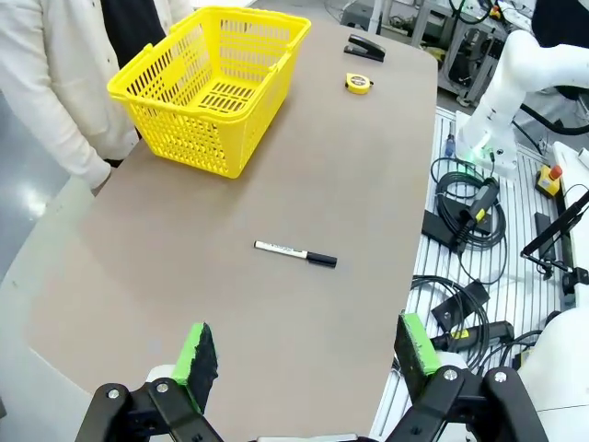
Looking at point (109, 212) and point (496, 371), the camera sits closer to point (496, 371).
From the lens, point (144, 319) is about 46.6 centimeters away.
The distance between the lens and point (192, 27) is 56.5 centimeters.
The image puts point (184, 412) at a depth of 8.4 centimeters.
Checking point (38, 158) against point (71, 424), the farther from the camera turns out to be point (38, 158).
